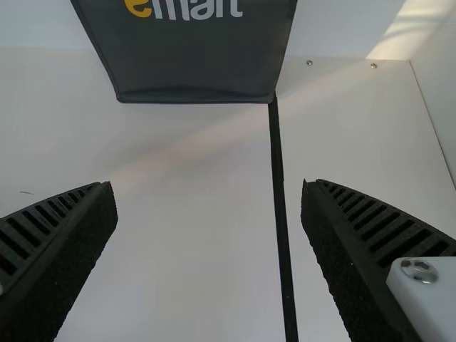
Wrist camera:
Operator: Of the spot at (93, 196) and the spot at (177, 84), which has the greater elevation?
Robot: The spot at (93, 196)
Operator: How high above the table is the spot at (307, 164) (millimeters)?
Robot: 0 millimeters
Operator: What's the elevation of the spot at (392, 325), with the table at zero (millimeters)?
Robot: 367 millimeters
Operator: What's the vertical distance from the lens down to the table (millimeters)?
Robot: 430 millimeters
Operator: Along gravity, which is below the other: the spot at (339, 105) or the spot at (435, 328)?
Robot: The spot at (339, 105)
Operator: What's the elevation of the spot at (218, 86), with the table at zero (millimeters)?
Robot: 46 millimeters
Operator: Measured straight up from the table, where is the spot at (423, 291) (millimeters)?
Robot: 369 millimeters
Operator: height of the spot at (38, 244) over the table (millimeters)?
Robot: 350 millimeters
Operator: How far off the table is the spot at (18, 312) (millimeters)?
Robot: 358 millimeters
